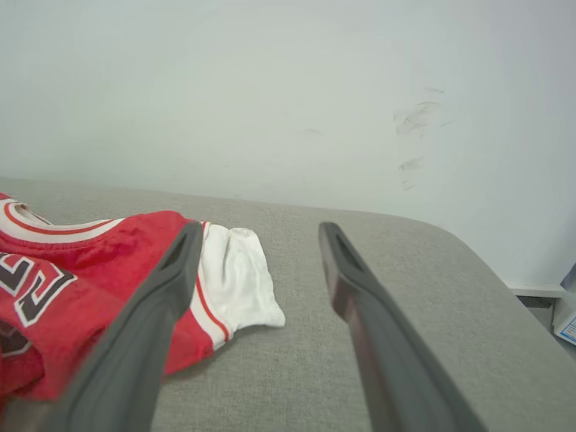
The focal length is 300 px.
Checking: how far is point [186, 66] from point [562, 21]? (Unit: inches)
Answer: about 25.9 in
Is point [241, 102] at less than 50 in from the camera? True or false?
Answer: true
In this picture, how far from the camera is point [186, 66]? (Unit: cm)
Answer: about 51.0 cm
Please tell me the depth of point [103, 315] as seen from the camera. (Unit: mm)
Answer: about 161 mm
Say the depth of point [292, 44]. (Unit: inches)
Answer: about 19.9 in
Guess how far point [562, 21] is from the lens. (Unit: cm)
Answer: about 51.3 cm
